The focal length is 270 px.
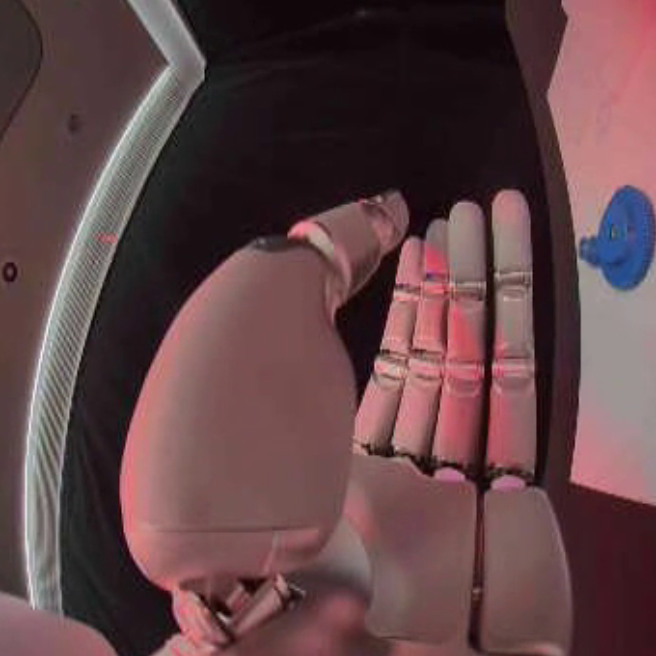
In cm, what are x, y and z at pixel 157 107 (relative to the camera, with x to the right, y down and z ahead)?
(-79.4, -78.6, 87.8)

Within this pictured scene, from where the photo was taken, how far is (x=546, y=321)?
9.92 inches

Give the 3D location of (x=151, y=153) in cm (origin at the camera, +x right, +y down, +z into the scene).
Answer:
(-80.6, -61.1, 92.2)

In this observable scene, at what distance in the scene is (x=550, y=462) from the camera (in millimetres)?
207

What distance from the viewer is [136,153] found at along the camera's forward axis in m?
0.889

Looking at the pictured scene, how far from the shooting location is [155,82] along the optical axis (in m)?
0.851

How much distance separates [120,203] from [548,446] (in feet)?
4.802

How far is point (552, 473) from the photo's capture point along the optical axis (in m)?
0.200

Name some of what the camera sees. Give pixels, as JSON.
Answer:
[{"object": "gear", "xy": [620, 238]}]

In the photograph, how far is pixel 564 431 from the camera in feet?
0.651

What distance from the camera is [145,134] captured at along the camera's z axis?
88.8 cm

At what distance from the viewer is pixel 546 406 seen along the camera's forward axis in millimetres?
232
